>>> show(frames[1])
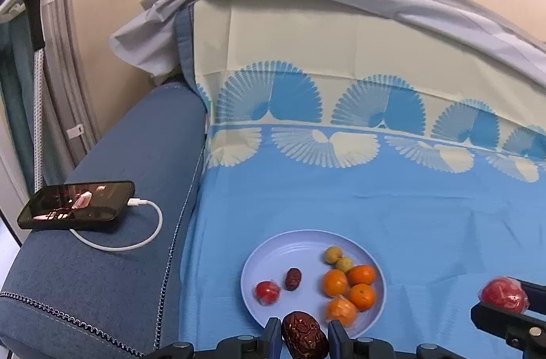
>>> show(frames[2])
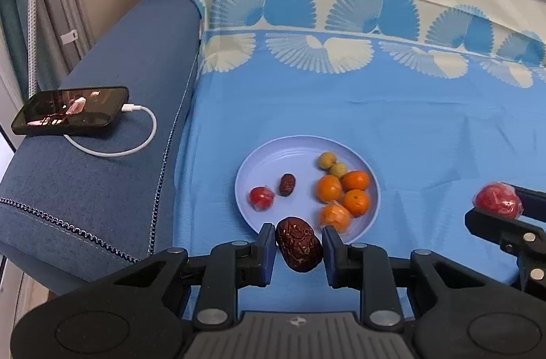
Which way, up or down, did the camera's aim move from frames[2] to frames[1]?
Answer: Up.
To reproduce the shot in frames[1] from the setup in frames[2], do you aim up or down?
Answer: Up.
